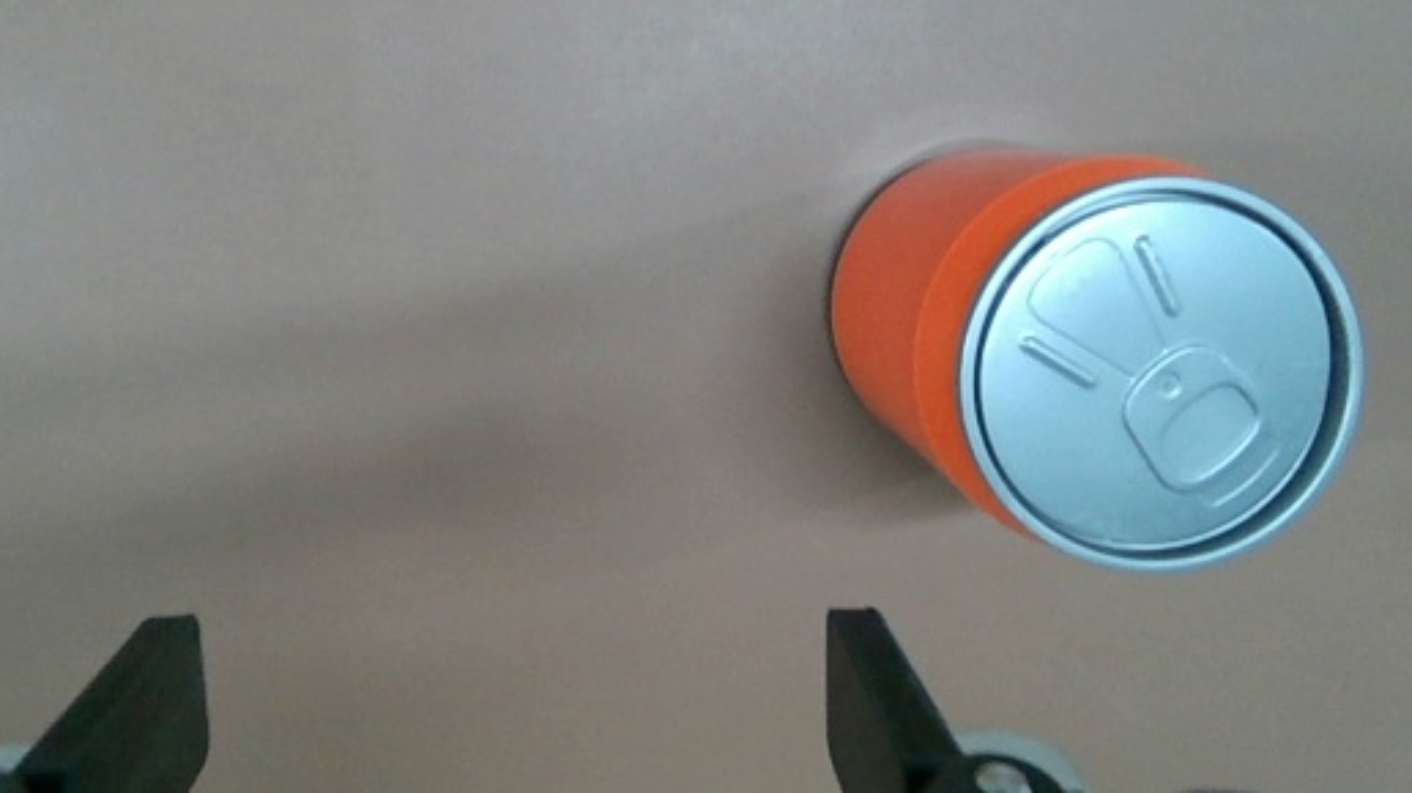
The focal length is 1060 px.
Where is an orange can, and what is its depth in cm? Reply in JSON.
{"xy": [1112, 340], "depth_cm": 42.6}
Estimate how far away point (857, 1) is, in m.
0.611
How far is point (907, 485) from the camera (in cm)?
64.0
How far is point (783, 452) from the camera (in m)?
0.639
